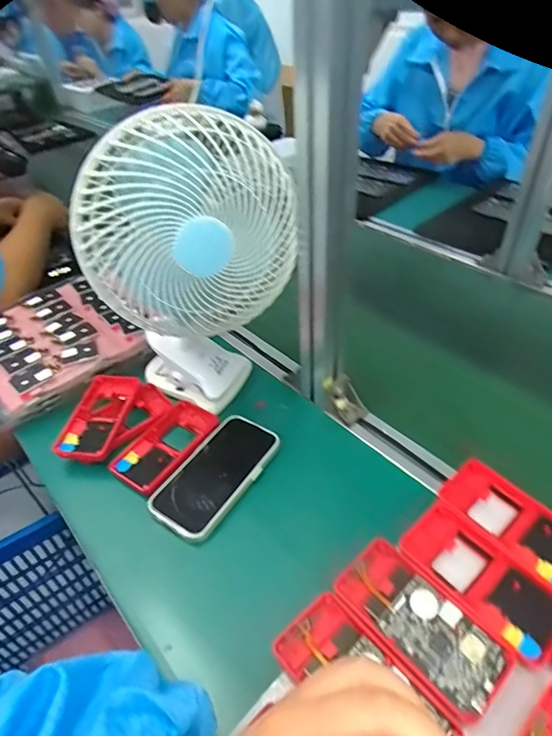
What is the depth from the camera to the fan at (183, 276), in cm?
49.7
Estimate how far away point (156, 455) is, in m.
0.53
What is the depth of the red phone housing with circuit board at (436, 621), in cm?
33.8
